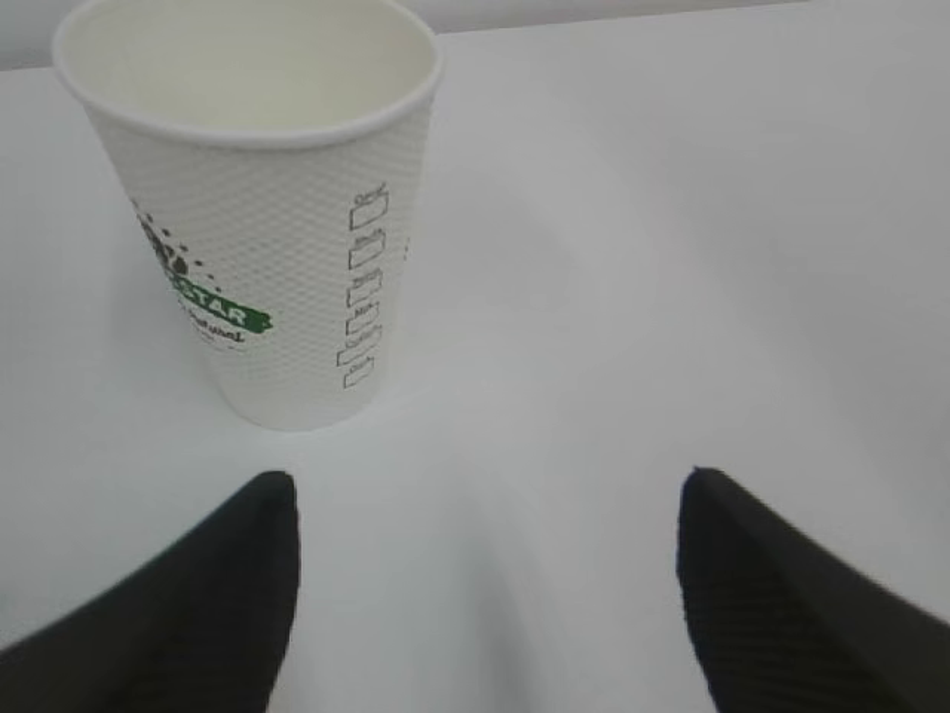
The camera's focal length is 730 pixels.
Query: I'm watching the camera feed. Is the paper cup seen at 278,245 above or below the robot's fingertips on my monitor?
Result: above
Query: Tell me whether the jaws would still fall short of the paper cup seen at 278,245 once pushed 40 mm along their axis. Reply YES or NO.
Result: YES
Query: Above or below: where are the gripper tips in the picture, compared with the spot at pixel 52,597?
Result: above
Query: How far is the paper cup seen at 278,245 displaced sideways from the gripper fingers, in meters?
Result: 0.049 m left
